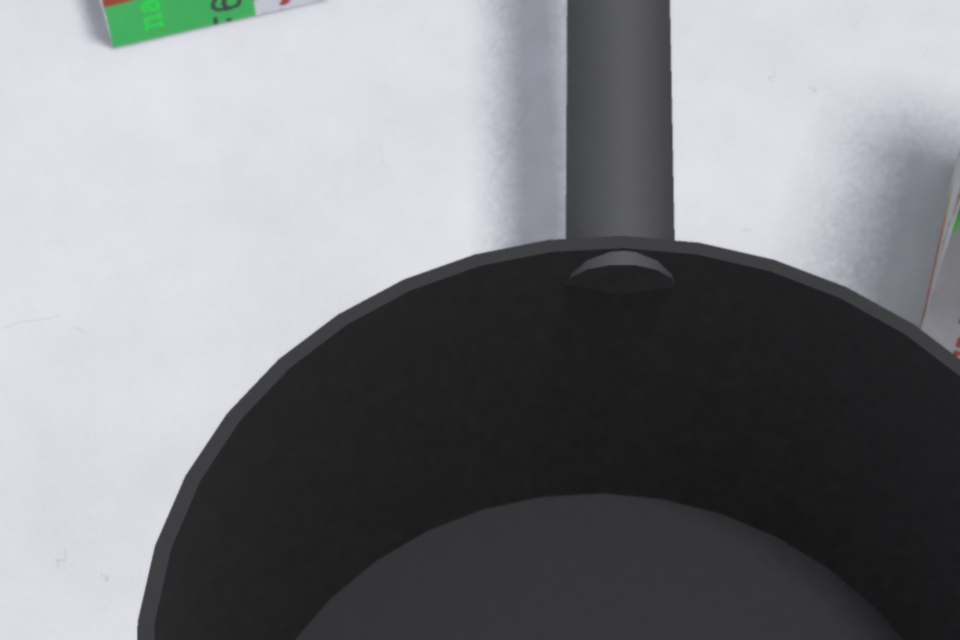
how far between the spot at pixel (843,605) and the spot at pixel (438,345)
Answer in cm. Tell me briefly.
Best guess: 12 cm.
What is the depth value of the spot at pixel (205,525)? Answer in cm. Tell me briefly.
37 cm, roughly.
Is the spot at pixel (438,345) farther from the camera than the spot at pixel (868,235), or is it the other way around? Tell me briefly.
It's the spot at pixel (868,235).
